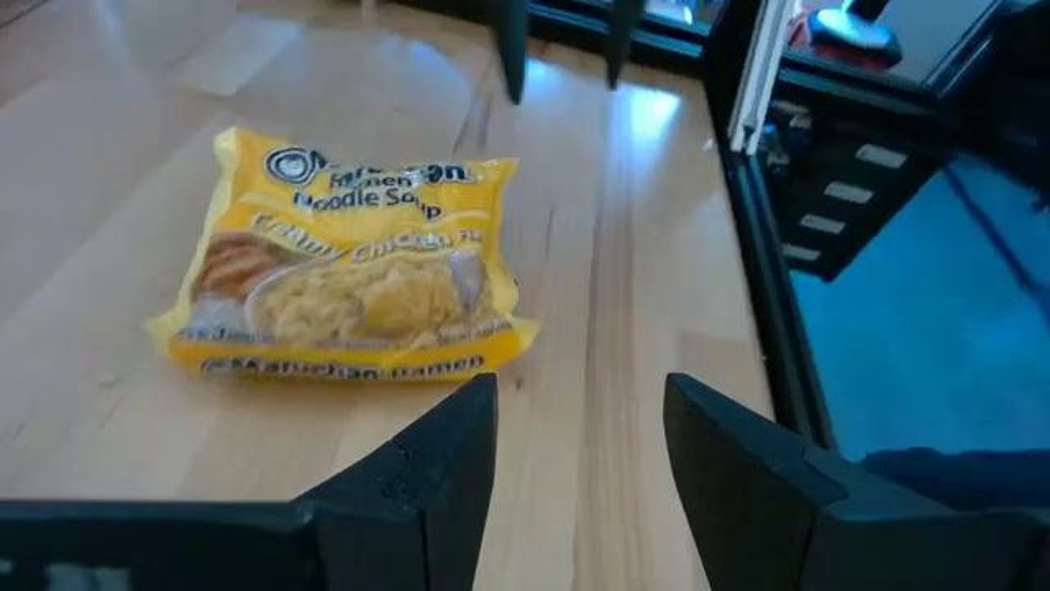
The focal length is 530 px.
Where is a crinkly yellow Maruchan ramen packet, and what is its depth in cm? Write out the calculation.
Pixel: (348, 286)
Opposite edges: (199, 247), (512, 283)
Apparent size = sqrt((512 - 199)**2 + (283 - 247)**2) = 315 px
Real size ~ 12.5 cm
Depth = focal length * real size / apparent size = 530 * 12.5 / 315 = 21.0 cm
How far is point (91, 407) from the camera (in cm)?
19.6
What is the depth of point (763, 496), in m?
0.07
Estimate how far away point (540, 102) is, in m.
0.40
